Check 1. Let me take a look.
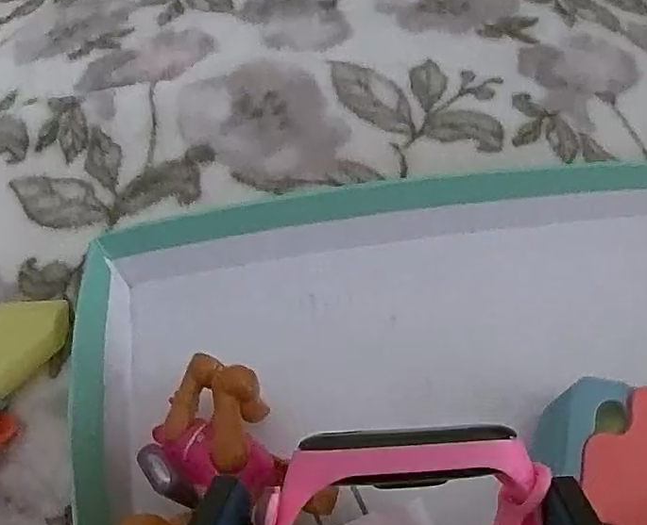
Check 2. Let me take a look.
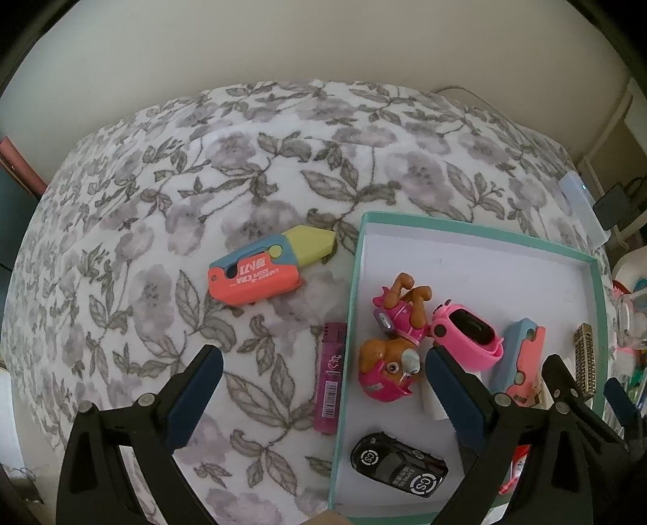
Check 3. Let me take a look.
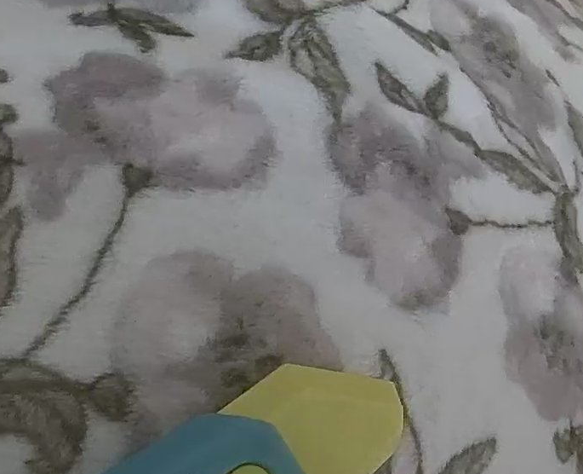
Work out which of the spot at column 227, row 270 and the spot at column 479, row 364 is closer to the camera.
the spot at column 227, row 270
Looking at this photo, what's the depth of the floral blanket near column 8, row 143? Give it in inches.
5.0 inches
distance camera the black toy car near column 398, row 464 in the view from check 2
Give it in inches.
4.8 inches
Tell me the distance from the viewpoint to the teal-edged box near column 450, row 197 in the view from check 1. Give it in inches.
7.7 inches
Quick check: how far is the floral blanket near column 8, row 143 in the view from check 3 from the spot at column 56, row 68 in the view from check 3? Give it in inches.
1.2 inches
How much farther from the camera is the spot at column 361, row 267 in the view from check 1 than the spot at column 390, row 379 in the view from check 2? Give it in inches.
2.7 inches
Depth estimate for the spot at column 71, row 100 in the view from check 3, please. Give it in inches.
5.5 inches
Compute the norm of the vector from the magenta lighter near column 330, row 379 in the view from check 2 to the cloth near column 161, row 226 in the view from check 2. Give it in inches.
9.2 inches
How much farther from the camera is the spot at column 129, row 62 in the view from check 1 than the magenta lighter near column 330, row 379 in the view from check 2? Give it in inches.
4.6 inches
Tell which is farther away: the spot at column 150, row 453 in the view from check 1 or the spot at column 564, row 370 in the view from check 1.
the spot at column 564, row 370 in the view from check 1
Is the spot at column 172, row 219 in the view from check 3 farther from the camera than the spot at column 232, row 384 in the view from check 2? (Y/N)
N
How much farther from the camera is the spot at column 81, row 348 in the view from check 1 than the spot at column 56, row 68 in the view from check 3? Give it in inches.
0.9 inches
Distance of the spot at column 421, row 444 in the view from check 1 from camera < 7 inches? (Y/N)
Y
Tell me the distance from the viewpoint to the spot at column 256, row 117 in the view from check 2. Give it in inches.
11.0 inches
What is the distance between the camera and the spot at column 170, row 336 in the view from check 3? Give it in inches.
5.0 inches
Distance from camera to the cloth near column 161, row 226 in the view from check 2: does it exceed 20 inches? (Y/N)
N
